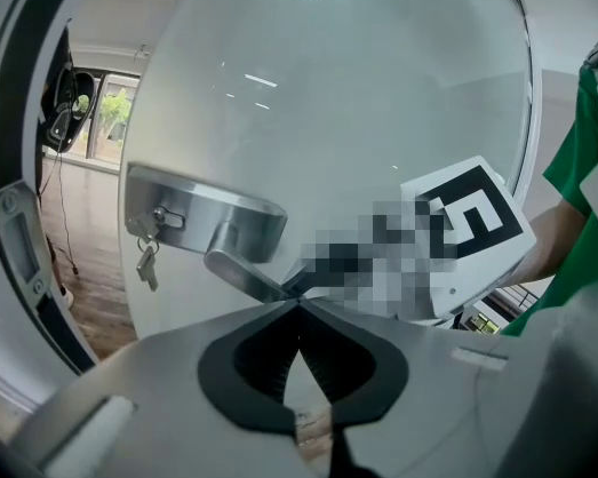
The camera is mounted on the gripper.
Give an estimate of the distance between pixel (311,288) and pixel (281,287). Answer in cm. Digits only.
2.8
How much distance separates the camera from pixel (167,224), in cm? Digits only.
14.2
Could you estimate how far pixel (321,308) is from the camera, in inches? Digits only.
3.9
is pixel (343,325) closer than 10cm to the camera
Yes
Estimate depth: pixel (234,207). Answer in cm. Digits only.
15.4
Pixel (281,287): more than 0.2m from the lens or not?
No
